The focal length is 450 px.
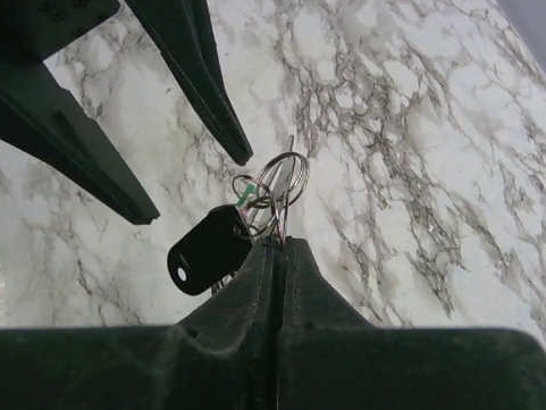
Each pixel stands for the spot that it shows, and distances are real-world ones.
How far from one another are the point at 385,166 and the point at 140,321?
287 millimetres

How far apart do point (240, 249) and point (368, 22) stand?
496 millimetres

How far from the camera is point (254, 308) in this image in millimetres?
88

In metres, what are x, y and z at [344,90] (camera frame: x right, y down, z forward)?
(0.083, -0.132, 0.506)

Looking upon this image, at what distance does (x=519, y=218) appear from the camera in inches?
19.41

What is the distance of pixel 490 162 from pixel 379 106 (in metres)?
0.15

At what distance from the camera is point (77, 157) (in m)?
0.15

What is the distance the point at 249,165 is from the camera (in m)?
0.43

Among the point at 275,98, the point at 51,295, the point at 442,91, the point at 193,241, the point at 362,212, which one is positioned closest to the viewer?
the point at 193,241

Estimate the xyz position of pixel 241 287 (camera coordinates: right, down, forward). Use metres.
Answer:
(-0.007, 0.018, 0.099)

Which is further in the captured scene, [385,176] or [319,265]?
[385,176]

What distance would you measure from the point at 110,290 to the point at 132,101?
18.1 cm

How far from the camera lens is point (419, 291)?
0.42 meters

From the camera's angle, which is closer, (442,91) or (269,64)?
(269,64)

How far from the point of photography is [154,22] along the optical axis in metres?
0.13

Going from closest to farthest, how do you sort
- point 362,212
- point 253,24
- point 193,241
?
point 193,241
point 362,212
point 253,24

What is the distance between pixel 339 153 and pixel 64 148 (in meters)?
0.35

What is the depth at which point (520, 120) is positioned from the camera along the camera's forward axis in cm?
56.3

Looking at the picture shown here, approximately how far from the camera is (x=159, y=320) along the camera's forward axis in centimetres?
35.8

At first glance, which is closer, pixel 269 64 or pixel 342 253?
pixel 342 253

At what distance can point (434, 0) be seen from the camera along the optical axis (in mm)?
624

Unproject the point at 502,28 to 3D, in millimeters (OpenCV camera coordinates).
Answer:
(348, -267, 640)

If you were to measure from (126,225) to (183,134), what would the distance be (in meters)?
0.10
